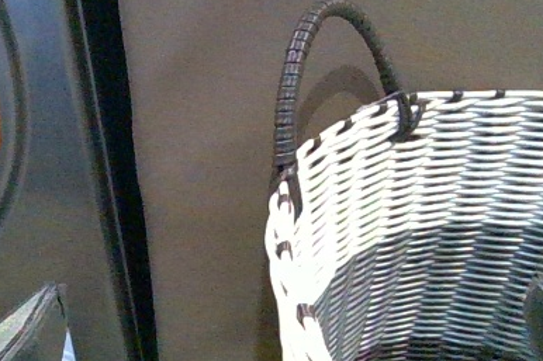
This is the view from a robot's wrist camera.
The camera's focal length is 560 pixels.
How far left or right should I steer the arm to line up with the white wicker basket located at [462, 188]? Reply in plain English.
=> The lateral move that lines the hand up with the white wicker basket located at [462, 188] is 0.176 metres to the right.
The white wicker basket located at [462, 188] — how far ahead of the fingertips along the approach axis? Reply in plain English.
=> The gripper's remaining advance to be level with the white wicker basket located at [462, 188] is 0.311 metres.
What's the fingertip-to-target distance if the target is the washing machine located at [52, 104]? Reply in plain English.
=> From the fingertips, the distance to the washing machine located at [52, 104] comes to 0.357 metres.
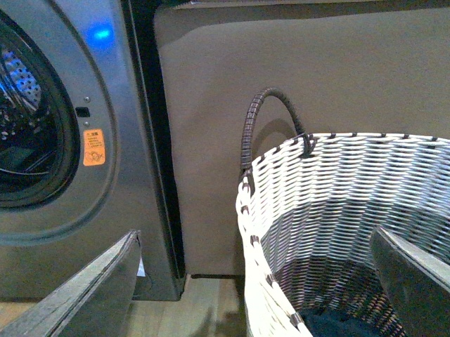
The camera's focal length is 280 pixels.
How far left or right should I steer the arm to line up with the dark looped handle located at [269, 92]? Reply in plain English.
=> The lateral move that lines the hand up with the dark looped handle located at [269, 92] is 0.043 metres to the right.
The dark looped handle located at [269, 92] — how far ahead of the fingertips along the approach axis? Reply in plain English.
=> The gripper's remaining advance to be level with the dark looped handle located at [269, 92] is 0.255 metres.
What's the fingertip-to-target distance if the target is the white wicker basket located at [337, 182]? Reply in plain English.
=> From the fingertips, the distance to the white wicker basket located at [337, 182] comes to 0.399 metres.
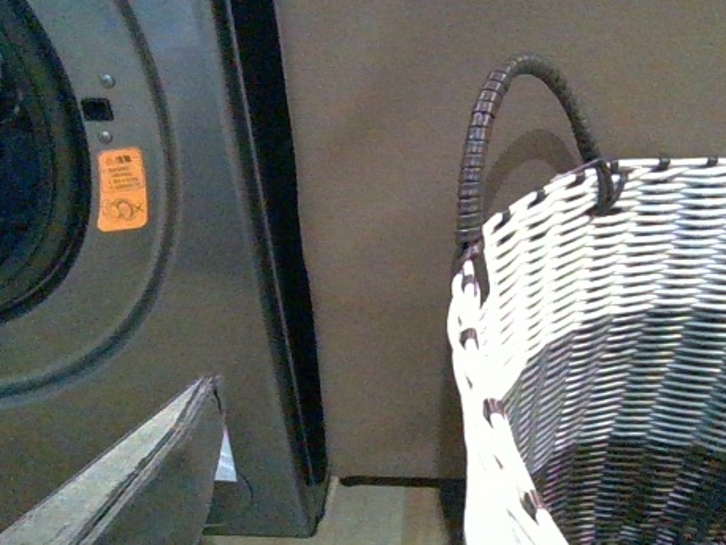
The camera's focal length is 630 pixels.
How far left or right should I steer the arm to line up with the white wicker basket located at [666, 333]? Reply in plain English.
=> The lateral move that lines the hand up with the white wicker basket located at [666, 333] is 0.187 metres to the right.
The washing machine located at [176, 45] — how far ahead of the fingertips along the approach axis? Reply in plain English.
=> The gripper's remaining advance to be level with the washing machine located at [176, 45] is 0.308 metres.
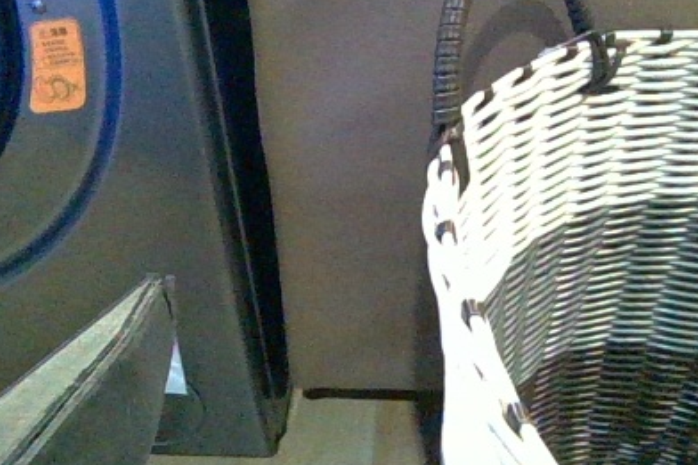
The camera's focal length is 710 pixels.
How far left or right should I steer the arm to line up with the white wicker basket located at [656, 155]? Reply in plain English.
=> The lateral move that lines the hand up with the white wicker basket located at [656, 155] is 0.162 metres to the right.
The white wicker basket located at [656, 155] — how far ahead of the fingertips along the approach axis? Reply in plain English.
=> The gripper's remaining advance to be level with the white wicker basket located at [656, 155] is 0.309 metres.
